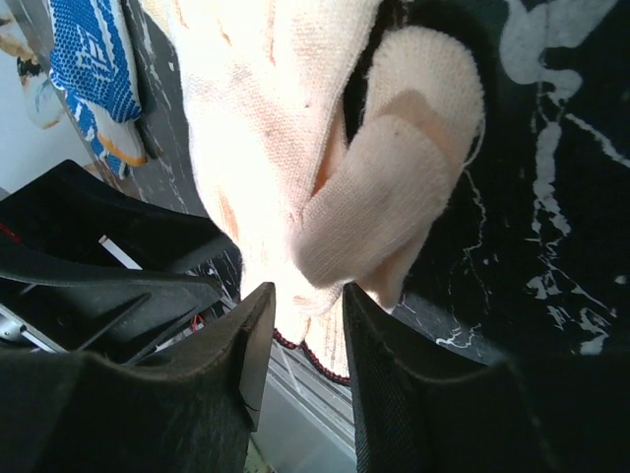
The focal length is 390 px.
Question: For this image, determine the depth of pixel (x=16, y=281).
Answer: 18.5 centimeters

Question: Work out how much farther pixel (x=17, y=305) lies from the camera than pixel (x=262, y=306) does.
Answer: 6.5 centimeters

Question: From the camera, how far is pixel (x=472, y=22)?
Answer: 8.1 centimeters

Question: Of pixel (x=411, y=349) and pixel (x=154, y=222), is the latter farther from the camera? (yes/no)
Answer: yes

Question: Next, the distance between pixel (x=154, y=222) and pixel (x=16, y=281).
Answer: 7.5 centimeters

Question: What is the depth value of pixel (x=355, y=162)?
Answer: 11.2 centimeters

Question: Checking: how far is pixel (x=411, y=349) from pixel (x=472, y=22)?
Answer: 7.0 centimeters

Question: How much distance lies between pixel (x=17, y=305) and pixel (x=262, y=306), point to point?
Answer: 14.2 centimeters

